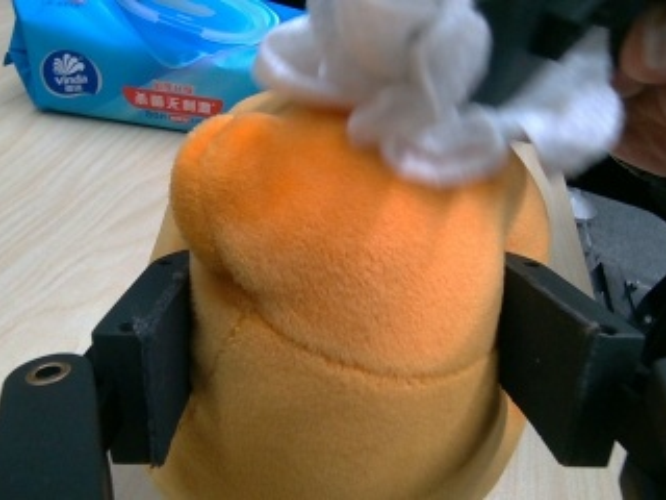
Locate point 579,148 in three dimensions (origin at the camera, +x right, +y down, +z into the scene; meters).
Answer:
(0.042, -0.017, 0.079)

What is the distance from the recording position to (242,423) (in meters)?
0.07

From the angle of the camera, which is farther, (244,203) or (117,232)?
(117,232)

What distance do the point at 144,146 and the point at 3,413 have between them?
9.91 inches

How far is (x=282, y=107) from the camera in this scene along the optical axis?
7.3cm

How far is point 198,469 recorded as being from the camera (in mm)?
84

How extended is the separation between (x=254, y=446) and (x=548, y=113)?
0.249 ft

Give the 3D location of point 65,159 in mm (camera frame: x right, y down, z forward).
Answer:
(-157, -53, 253)

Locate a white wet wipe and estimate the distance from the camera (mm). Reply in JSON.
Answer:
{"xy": [442, 94], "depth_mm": 72}

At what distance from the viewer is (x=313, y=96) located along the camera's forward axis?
0.223 ft

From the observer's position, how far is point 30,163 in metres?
0.24

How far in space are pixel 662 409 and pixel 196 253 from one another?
0.231 feet

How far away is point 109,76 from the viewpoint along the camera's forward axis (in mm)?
263

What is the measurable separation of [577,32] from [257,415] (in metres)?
0.08

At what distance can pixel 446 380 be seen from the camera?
74mm

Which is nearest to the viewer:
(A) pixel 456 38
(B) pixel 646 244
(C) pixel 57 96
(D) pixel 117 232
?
(A) pixel 456 38

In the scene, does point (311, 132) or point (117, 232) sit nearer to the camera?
point (311, 132)

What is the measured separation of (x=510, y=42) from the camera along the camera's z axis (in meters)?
0.07
